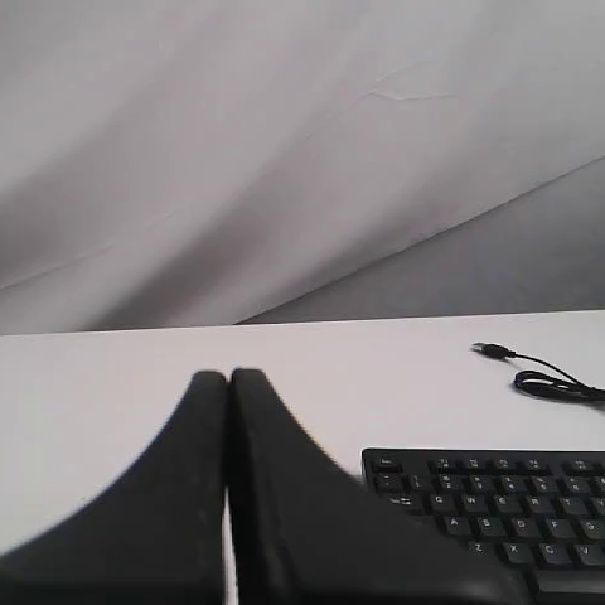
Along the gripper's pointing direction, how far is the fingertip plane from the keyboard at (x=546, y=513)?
5.3 inches
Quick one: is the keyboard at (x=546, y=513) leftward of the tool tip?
no
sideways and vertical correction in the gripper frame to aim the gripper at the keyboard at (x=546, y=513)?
5.9 inches to the right, 5.4 inches down
